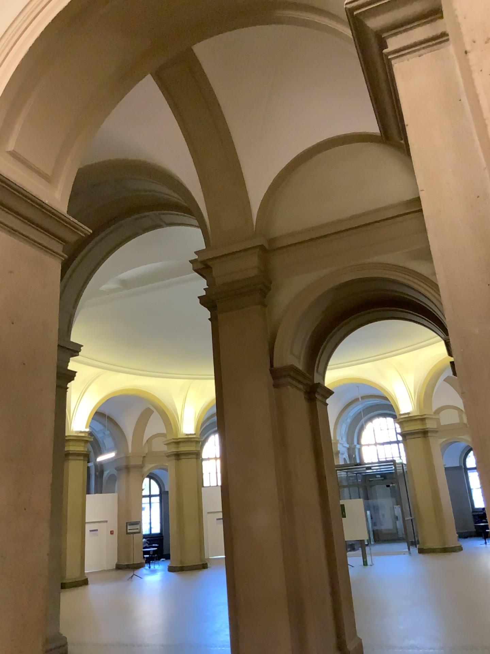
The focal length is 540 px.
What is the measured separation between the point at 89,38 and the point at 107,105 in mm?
362

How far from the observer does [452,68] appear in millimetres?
1555

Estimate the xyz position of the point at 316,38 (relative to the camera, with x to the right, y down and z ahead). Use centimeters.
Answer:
(33, -129, 248)

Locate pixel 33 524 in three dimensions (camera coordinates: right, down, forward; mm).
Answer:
(-868, 838, 2240)

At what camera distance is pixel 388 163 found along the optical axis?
203 cm

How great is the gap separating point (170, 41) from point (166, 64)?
0.40 feet

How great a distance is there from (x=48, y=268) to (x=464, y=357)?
1999 mm

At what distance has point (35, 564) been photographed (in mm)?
2225

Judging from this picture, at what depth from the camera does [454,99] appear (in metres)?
1.56

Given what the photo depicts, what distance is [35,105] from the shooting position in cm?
261

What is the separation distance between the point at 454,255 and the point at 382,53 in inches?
29.9

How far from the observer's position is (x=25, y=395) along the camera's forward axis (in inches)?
92.5

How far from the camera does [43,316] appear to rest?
2.54 metres

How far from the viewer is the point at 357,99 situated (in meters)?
2.40

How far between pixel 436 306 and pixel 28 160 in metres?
2.09

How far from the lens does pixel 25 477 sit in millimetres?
2252

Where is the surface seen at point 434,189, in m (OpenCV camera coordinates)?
(0.53, -0.36, 1.52)
